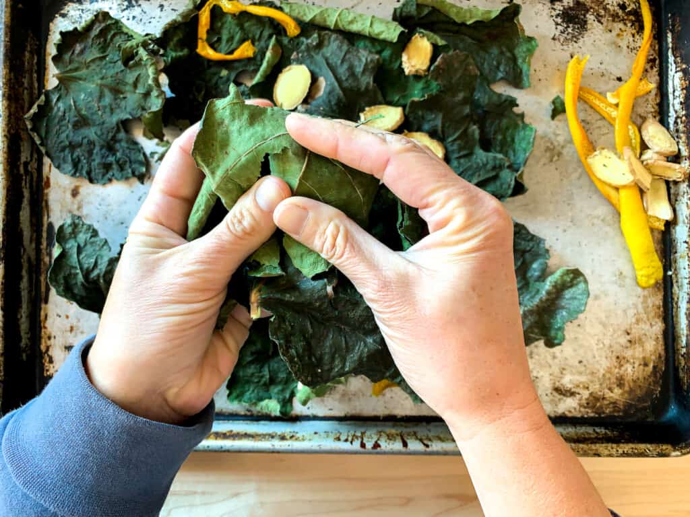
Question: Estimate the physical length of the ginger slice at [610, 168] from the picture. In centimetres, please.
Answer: About 3.0 centimetres.

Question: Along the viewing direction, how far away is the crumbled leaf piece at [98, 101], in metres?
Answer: About 0.403 metres.

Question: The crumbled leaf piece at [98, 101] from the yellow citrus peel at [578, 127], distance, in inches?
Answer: About 11.0 inches.

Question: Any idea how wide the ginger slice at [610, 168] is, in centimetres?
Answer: About 1.7 centimetres.

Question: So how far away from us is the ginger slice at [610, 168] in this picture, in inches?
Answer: About 15.9 inches.

